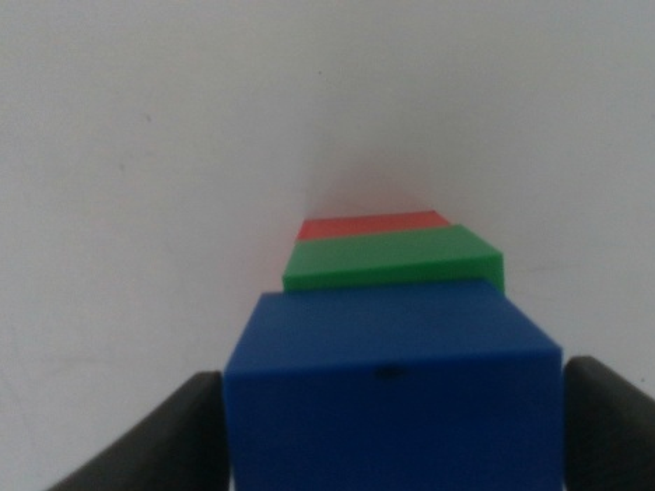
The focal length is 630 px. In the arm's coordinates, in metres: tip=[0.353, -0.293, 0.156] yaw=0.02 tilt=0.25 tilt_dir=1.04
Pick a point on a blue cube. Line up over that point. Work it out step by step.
Blue cube: at (392, 406)
Spot straight below the gripper: (401, 417)
Gap right in the image ≈ -0.002 m
Gap up in the image ≈ 0.004 m
Image right, in the arm's axes = (cos(yaw), sin(yaw)) = (cos(0.02), sin(0.02)) = (1.000, 0.020)
Image up, in the arm's axes = (-sin(yaw), cos(yaw)) = (-0.020, 1.000)
Move = gap right × image right + gap up × image up = -0.002 × (1.000, 0.020) + 0.004 × (-0.020, 1.000) = (-0.002, 0.004) m
Goal = tip + move = (0.353, -0.293) + (-0.002, 0.004) = (0.351, -0.289) m
Length of the move = √((-0.002)² + 0.004²) = 0.004 m
Already lined up (within 0.02 m)? 0.004 < 0.02, so yes
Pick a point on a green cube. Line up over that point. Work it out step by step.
Green cube: at (395, 259)
Spot straight below the gripper: (401, 417)
Gap right in the image ≈ 0.009 m
Gap up in the image ≈ 0.020 m
Image right, in the arm's axes = (cos(yaw), sin(yaw)) = (cos(0.02), sin(0.02)) = (1.000, 0.020)
Image up, in the arm's axes = (-sin(yaw), cos(yaw)) = (-0.020, 1.000)
Move = gap right × image right + gap up × image up = 0.009 × (1.000, 0.020) + 0.020 × (-0.020, 1.000) = (0.009, 0.020) m
Goal = tip + move = (0.353, -0.293) + (0.009, 0.020) = (0.362, -0.273) m
Length of the move = √(0.009² + 0.020²) = 0.022 m
Already lined up (within 0.02 m)? 0.022 ≥ 0.02, so no
